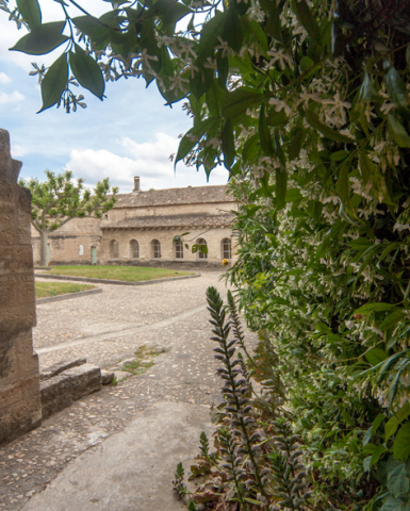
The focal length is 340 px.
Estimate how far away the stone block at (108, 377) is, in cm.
423.8
